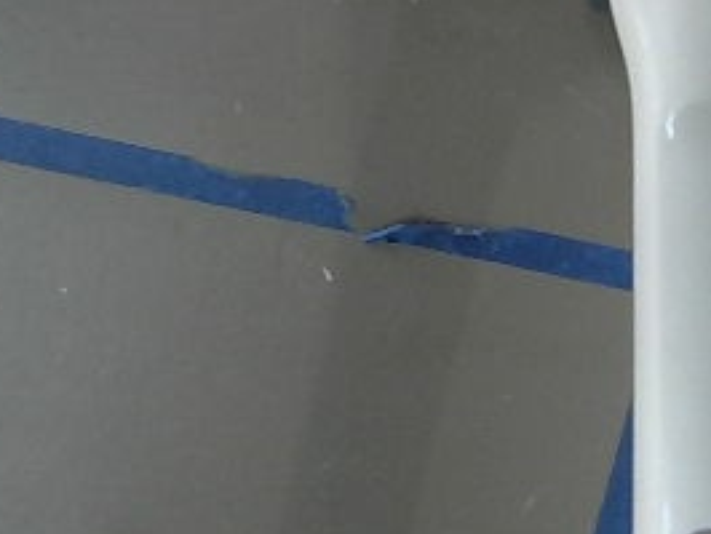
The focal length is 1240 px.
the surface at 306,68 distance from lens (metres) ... 0.291
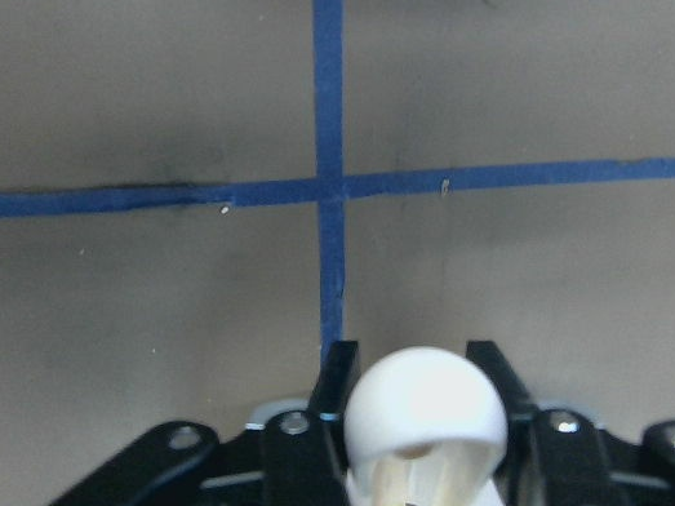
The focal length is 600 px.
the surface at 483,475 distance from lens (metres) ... 0.130
